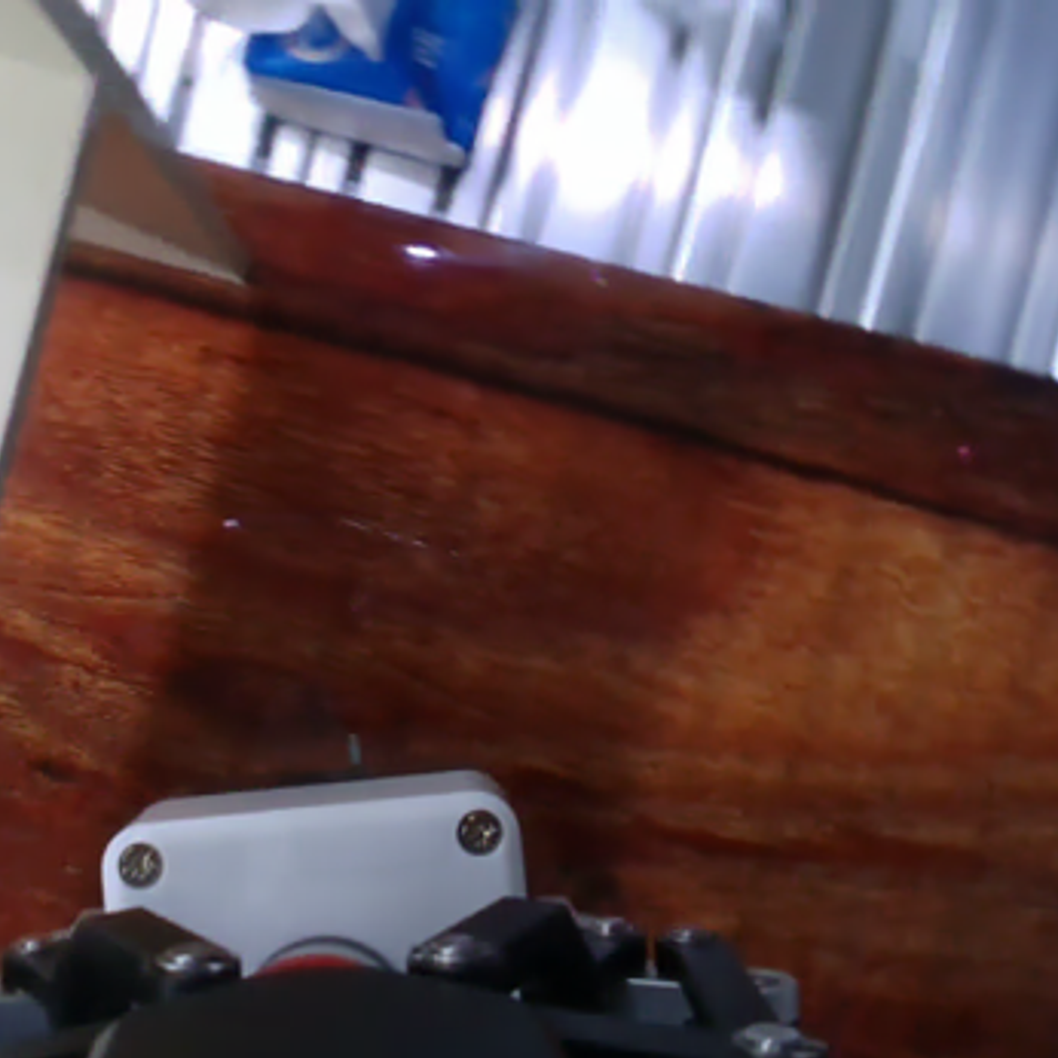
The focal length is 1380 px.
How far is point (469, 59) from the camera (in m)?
0.553
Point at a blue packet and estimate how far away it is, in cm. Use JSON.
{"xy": [405, 102], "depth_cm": 54.4}
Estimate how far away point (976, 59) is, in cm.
57.5
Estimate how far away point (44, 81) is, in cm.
32.8
